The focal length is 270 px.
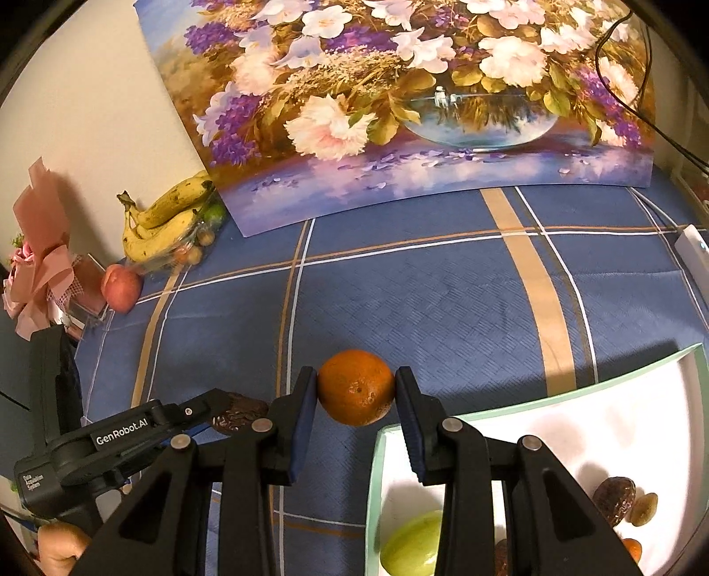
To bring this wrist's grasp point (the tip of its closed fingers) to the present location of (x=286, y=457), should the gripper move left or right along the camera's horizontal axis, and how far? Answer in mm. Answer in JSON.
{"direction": "left", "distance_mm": 20}

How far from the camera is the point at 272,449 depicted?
71 mm

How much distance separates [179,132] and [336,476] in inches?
16.98

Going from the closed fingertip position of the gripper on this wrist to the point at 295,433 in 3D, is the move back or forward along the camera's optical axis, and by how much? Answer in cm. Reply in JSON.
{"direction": "back", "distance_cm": 5.2}

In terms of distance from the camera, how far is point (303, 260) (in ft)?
0.859

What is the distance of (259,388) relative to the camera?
0.206 m

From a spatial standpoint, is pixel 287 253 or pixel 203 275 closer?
pixel 287 253

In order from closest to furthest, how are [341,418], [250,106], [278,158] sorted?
1. [341,418]
2. [250,106]
3. [278,158]

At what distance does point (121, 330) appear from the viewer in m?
0.327

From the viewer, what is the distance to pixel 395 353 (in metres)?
0.187

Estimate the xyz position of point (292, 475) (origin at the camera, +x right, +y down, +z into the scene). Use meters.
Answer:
(-0.017, 0.049, 0.066)

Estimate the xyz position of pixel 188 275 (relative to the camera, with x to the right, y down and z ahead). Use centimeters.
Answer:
(-22.6, -4.0, 32.3)

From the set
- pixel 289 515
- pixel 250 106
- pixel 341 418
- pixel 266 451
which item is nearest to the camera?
pixel 266 451

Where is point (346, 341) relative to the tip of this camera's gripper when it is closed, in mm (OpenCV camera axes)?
(-6, -9, 75)

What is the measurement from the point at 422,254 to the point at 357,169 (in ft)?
0.363

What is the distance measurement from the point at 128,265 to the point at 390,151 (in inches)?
16.31

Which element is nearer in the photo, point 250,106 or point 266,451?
point 266,451

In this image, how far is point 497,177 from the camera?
23.3cm

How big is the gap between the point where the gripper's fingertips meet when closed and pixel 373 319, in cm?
8.3

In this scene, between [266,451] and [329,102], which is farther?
[329,102]

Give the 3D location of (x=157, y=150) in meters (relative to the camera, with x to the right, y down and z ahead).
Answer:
(-0.286, -0.224, 0.272)

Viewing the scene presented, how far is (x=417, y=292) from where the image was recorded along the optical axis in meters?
0.206

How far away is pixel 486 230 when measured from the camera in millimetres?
217

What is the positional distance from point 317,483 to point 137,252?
0.385 m

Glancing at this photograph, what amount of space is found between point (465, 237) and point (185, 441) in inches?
9.42

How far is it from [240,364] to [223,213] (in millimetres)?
240

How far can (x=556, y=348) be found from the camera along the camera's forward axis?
0.486 ft
